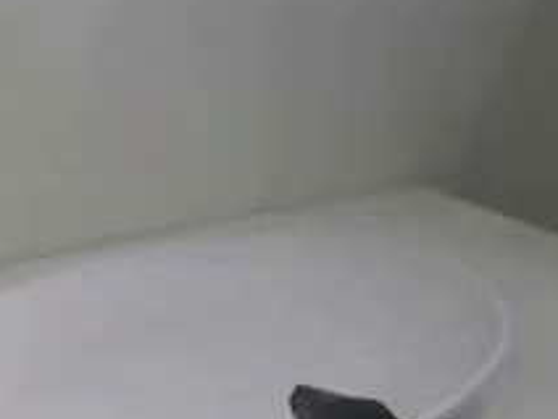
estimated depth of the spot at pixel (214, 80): 77.1 centimeters
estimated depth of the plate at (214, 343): 51.5 centimeters
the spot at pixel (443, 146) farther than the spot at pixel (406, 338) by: 37.3 centimeters
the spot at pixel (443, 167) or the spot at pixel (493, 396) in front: The spot at pixel (493, 396)
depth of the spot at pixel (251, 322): 54.3 centimeters
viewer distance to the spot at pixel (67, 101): 72.6 centimeters
